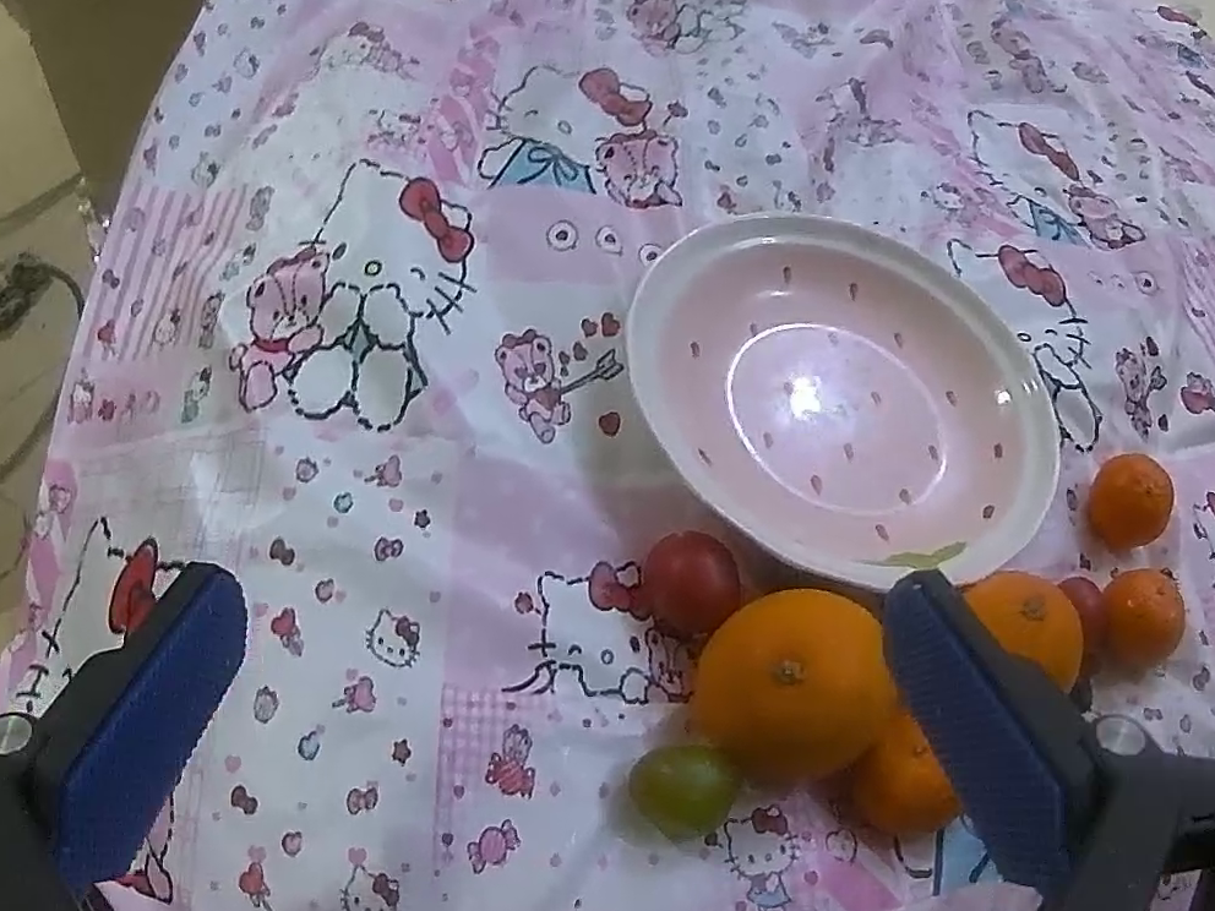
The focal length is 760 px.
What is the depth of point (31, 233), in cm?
101.8
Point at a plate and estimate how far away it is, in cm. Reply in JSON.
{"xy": [826, 386], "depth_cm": 32.1}
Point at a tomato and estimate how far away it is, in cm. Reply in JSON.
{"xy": [690, 574], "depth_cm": 23.9}
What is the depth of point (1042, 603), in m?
0.209
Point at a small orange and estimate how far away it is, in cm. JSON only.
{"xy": [1132, 497], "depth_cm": 25.7}
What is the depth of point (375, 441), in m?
0.265
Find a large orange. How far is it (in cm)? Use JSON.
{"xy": [791, 685], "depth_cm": 19.1}
